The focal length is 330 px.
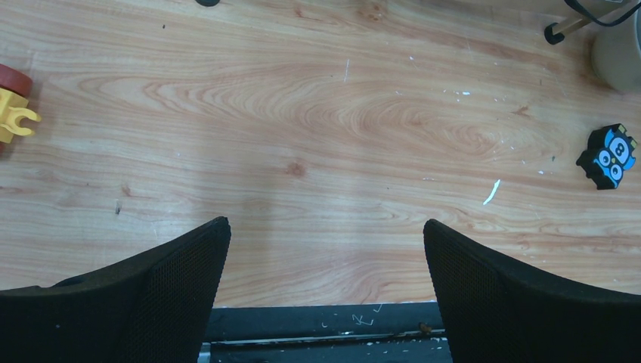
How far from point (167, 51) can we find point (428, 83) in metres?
0.238

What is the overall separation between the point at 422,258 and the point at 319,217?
0.110 metres

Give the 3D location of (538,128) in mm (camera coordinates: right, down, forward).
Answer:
(238, -63, 362)

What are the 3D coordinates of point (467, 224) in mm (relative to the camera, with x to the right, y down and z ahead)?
(142, 40, 327)

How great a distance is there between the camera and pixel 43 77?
23.2cm

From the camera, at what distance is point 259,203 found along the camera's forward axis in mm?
271

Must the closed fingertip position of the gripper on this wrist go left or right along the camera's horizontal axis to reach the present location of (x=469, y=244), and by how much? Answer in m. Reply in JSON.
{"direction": "right", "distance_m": 0.049}

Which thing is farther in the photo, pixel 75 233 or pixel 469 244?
pixel 75 233

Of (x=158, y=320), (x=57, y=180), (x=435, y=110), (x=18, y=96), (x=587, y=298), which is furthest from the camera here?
(x=435, y=110)

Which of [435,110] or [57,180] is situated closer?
[57,180]

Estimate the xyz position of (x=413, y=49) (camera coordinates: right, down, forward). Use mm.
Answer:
(86, -134, 322)

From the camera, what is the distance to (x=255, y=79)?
276 millimetres

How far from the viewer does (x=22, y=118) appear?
0.212 m

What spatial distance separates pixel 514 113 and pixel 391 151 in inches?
6.21

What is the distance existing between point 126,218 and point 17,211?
0.223ft

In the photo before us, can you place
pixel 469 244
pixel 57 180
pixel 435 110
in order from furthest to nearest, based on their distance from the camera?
pixel 435 110 > pixel 57 180 > pixel 469 244

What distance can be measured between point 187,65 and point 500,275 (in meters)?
0.265

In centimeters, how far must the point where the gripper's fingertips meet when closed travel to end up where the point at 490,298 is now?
7.7

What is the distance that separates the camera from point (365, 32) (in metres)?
0.308

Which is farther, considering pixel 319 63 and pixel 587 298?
pixel 319 63

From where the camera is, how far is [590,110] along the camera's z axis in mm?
386

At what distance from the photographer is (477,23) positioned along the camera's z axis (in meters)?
0.346

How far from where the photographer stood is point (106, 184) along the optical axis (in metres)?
0.240

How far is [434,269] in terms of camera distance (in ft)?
0.441

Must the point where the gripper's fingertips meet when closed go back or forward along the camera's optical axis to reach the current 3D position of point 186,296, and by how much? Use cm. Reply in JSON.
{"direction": "back", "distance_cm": 4.4}

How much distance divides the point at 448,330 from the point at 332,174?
18.7 centimetres

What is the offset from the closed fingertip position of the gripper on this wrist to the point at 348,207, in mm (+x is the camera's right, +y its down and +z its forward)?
(20, 2, 143)
